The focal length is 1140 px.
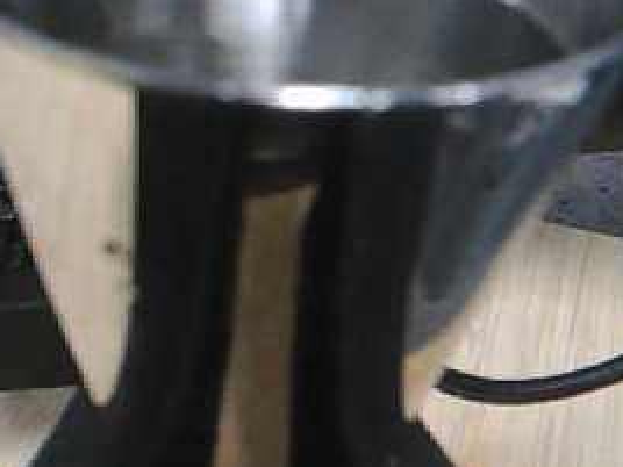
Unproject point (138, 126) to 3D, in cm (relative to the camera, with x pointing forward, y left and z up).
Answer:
(6.2, 1.0, 0.6)

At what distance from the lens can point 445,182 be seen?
2.62 inches

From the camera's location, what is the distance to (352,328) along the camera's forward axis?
0.072 metres

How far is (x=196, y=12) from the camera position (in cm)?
9.8

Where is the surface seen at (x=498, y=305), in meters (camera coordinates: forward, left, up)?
(0.256, -0.041, -0.015)

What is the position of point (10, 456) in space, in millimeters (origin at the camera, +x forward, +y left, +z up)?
(210, 55, -40)

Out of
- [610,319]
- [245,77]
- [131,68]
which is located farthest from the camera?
[610,319]

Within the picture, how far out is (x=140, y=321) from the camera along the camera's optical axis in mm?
73

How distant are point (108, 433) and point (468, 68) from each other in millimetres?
41

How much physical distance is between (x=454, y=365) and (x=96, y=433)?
156 mm

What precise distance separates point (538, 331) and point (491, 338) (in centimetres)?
1.1

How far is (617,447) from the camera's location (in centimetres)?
22.7

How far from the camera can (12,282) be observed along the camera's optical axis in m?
0.197

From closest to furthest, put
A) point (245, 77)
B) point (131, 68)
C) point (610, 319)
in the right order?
point (131, 68), point (245, 77), point (610, 319)

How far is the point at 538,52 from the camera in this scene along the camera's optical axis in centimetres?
9.4

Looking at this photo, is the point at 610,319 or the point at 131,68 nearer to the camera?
the point at 131,68

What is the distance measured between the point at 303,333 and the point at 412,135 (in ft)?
0.050

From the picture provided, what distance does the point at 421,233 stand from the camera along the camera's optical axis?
0.069 m

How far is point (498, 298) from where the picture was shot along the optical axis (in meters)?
0.258

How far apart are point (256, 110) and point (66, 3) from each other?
39mm

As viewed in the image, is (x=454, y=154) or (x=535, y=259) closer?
(x=454, y=154)

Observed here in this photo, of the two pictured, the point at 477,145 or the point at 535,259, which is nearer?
the point at 477,145
